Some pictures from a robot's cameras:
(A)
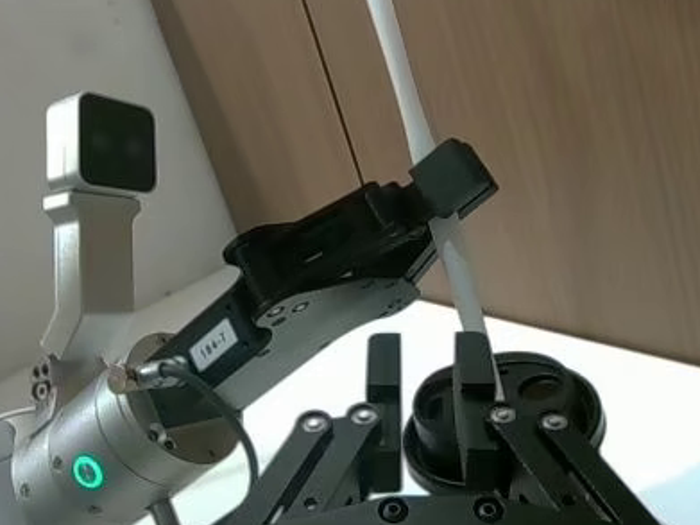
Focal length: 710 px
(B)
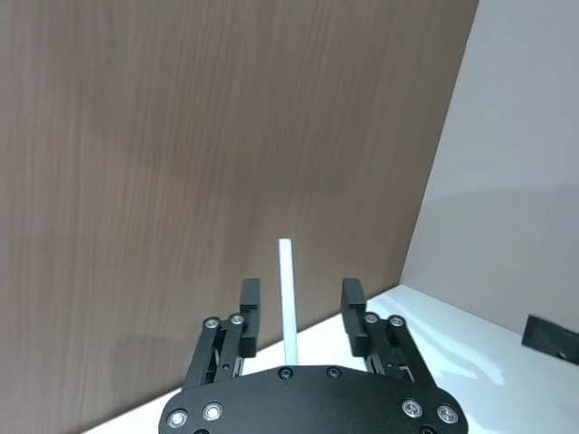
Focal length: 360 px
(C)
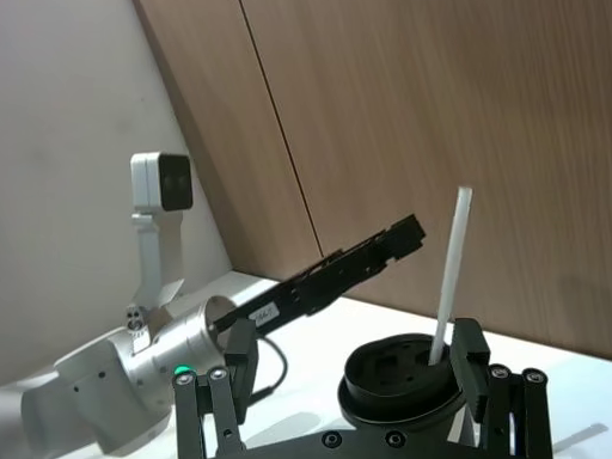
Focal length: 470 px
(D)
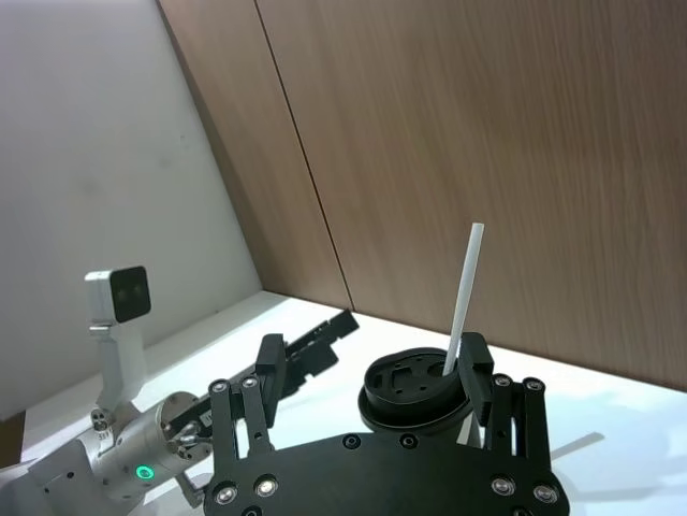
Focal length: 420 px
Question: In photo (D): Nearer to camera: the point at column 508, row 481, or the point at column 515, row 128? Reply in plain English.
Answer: Checking the point at column 508, row 481 against the point at column 515, row 128, the one with less depth is the point at column 508, row 481.

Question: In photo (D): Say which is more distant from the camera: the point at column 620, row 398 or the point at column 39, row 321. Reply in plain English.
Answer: Of the two, the point at column 620, row 398 and the point at column 39, row 321, the farther is the point at column 39, row 321.

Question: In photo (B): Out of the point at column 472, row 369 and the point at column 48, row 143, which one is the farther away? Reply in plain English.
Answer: Out of the point at column 472, row 369 and the point at column 48, row 143, the one further from the camera is the point at column 472, row 369.

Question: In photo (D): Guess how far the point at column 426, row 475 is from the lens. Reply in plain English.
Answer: From the lens, the point at column 426, row 475 is about 10.7 centimetres away.

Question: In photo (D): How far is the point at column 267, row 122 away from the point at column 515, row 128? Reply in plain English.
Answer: Measured in 3D, the distance from the point at column 267, row 122 to the point at column 515, row 128 is 43.0 centimetres.

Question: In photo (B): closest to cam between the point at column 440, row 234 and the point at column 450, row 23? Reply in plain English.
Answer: Weighing the point at column 440, row 234 against the point at column 450, row 23 for camera distance, the nearer is the point at column 450, row 23.

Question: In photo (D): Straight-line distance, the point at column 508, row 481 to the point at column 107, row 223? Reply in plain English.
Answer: The distance of the point at column 508, row 481 from the point at column 107, row 223 is about 86.4 centimetres.

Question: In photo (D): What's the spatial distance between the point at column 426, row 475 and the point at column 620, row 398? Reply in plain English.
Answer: A straight line from the point at column 426, row 475 to the point at column 620, row 398 would be 35.0 centimetres long.

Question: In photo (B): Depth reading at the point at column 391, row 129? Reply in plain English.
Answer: The estimated depth of the point at column 391, row 129 from the camera is 51.0 centimetres.

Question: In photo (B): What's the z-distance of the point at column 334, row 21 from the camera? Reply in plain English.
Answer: Seen from the camera, the point at column 334, row 21 lies at a depth of 34.3 centimetres.

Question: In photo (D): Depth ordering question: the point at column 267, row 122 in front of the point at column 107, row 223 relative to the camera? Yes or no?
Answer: Yes.

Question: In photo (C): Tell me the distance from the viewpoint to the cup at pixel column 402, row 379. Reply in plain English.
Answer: In camera coordinates, the cup at pixel column 402, row 379 has a depth of 29.2 centimetres.

